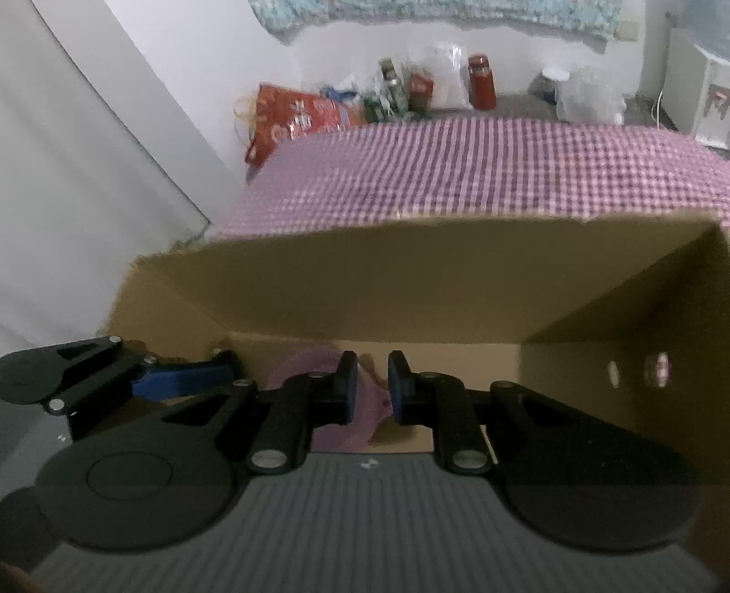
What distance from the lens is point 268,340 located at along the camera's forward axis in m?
0.27

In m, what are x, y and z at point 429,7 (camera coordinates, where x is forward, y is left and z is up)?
(0.855, -0.210, 0.988)

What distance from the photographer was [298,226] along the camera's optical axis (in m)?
0.35

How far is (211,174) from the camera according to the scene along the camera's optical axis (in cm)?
97.5

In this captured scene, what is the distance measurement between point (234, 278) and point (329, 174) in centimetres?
22.3

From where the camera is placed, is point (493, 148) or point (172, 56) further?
point (172, 56)

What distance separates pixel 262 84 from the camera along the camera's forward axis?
95.1cm

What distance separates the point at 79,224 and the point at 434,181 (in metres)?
1.10

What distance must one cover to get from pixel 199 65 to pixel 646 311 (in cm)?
112.6

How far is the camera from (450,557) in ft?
0.12

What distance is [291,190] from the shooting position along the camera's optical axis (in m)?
0.39

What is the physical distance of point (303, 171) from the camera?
15.73 inches

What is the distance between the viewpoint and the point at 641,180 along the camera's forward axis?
21.8 cm

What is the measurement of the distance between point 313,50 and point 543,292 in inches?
54.11

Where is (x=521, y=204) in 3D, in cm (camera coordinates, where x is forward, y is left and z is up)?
(27.0, -13.4, 7.8)

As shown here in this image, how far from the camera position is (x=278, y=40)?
1.03 meters

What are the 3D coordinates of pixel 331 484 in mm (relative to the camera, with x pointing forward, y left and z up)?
(53, 7, -33)

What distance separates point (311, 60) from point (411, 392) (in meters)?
1.43

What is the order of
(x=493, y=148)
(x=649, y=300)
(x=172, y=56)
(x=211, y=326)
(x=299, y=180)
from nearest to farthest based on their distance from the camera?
(x=649, y=300) → (x=211, y=326) → (x=493, y=148) → (x=299, y=180) → (x=172, y=56)

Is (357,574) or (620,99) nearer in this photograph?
(357,574)

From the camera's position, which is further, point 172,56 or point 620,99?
point 620,99

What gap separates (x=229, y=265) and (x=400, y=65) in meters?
1.26

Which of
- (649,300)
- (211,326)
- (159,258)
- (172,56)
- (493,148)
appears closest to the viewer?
(649,300)
